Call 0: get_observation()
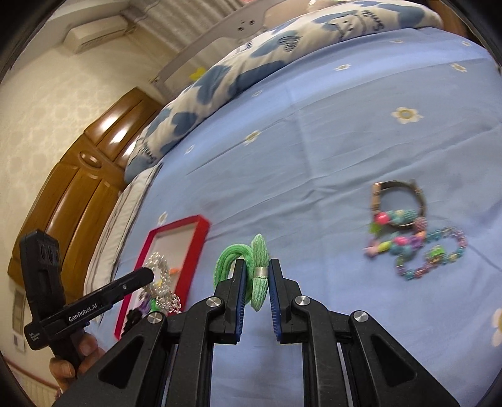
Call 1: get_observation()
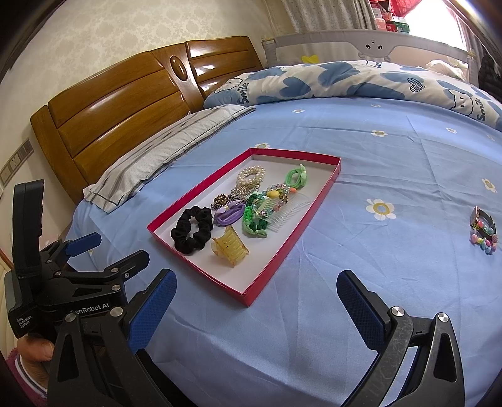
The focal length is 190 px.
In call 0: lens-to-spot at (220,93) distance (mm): 711
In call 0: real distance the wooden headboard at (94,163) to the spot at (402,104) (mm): 1435
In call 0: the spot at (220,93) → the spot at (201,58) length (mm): 905
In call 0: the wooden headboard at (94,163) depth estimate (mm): 877
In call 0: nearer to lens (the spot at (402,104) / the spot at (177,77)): spot at (402,104)
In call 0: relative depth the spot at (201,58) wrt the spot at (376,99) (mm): 891
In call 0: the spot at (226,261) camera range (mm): 131
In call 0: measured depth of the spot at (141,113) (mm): 1244
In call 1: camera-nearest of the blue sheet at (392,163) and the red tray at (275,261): red tray
